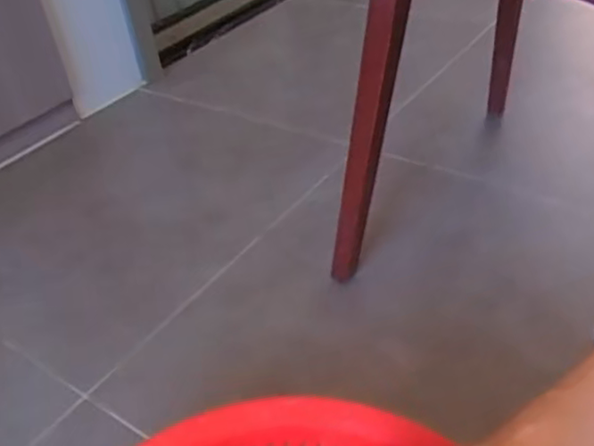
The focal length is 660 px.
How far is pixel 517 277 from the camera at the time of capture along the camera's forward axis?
43.13 inches

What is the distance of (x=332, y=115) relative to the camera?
5.120 feet

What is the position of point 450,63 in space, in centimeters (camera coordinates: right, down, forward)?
(41.0, -42.3, 171.2)

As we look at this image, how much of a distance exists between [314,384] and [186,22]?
1.353m

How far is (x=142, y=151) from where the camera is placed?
1.511m

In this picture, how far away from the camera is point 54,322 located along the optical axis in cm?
115.8

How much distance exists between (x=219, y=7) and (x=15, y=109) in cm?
67.5

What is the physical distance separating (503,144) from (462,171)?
5.47 inches

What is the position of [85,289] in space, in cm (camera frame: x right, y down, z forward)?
(-37.4, 11.5, 121.5)

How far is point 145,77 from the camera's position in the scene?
1.864m

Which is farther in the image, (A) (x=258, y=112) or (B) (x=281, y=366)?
(A) (x=258, y=112)

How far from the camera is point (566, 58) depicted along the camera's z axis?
1456 millimetres

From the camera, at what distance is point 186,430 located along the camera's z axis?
33.8 cm

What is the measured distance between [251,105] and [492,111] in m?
0.611

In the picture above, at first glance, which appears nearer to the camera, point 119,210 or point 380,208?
point 380,208

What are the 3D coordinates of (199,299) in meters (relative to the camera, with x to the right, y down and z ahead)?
(-0.166, 0.129, 1.166)

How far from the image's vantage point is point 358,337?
101.9 cm

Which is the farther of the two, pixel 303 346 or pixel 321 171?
pixel 321 171

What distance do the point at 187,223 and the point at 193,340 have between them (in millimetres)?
319

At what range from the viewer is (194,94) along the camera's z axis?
1.732m

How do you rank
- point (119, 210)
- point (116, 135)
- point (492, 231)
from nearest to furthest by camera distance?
point (492, 231)
point (119, 210)
point (116, 135)

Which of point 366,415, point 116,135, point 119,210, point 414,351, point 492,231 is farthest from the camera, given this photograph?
point 116,135

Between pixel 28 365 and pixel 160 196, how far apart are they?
0.437 metres
